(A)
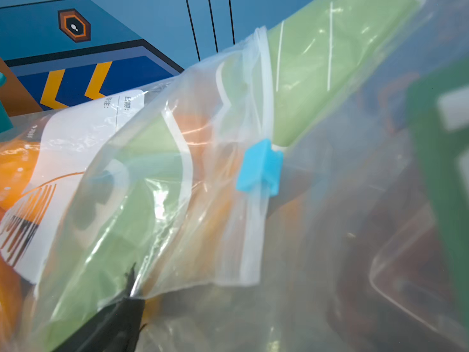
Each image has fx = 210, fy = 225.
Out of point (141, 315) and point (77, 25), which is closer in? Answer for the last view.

point (141, 315)

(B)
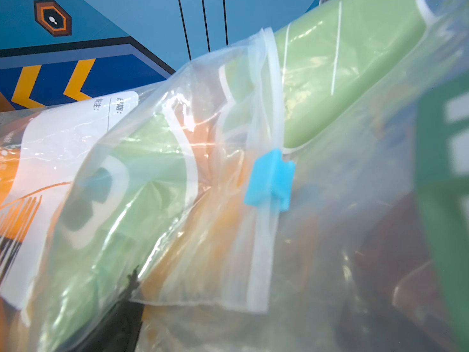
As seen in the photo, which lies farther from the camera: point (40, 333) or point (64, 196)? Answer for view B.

point (64, 196)

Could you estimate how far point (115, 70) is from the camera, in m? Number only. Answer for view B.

0.399

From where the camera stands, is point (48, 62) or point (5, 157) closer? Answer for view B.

point (5, 157)

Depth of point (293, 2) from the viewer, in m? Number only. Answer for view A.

0.387

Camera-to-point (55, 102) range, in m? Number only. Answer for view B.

0.415

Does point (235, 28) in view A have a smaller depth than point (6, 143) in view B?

no

